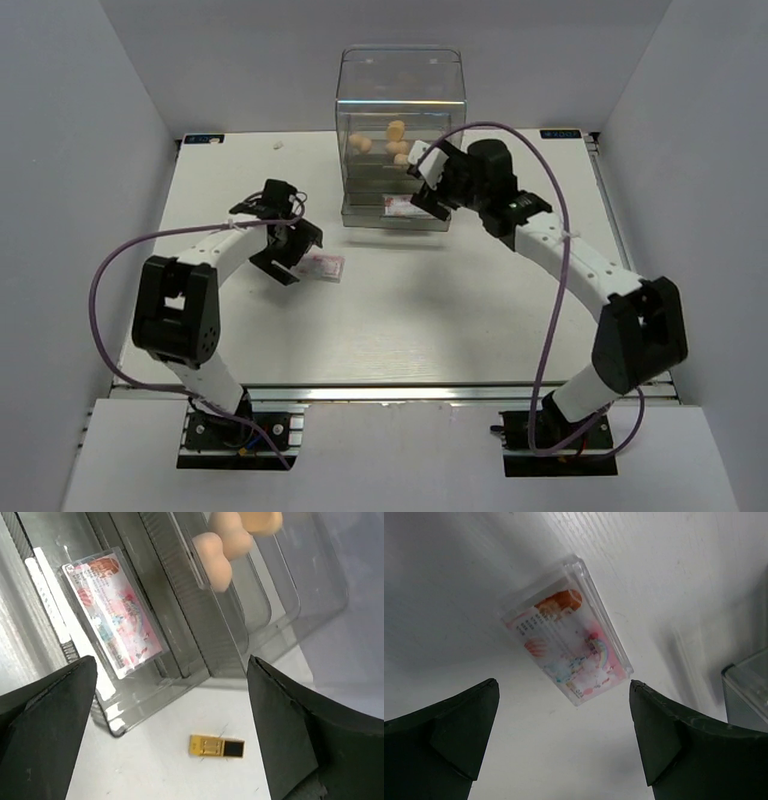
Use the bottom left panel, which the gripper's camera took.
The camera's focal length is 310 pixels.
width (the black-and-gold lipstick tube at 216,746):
0.024 m
